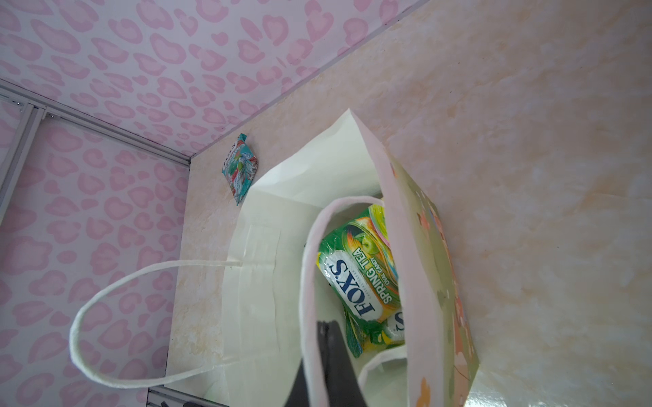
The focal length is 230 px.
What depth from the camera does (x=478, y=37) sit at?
381 mm

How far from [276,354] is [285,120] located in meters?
0.54

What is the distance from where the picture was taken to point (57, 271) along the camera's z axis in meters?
0.60

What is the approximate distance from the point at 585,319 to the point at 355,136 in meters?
0.33

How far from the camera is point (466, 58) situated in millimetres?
384

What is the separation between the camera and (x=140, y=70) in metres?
0.58

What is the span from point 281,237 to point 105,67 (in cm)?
70.0

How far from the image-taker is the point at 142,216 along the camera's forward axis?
788 millimetres

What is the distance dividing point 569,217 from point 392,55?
0.39 metres

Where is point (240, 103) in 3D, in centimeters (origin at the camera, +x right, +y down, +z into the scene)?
(-25.6, -29.1, 70.2)

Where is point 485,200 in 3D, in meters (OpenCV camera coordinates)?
(0.231, -0.005, 0.326)

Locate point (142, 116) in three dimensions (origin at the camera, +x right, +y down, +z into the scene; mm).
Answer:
(-580, -262, 725)

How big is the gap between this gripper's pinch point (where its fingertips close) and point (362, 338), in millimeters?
223

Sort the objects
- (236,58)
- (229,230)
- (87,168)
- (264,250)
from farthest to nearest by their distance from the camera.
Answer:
(87,168)
(229,230)
(236,58)
(264,250)

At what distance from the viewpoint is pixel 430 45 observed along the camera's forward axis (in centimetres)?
42.7

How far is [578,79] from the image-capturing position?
0.30 metres

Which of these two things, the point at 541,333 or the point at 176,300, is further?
the point at 176,300

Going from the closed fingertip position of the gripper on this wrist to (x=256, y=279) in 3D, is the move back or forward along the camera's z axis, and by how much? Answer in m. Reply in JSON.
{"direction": "forward", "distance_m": 0.127}

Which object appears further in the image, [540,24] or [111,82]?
[111,82]

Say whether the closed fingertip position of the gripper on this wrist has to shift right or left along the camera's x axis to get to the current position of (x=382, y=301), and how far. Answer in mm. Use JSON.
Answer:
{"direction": "right", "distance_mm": 70}

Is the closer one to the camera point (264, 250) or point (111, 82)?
point (264, 250)

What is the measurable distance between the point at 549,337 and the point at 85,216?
1055mm

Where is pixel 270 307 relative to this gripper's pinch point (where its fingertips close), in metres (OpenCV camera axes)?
(-0.051, 0.044, 0.128)

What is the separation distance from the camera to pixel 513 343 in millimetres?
278

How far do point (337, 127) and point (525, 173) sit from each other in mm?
303

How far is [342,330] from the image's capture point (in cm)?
27.5

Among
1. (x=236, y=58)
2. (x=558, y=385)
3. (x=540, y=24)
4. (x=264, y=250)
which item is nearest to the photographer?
(x=264, y=250)
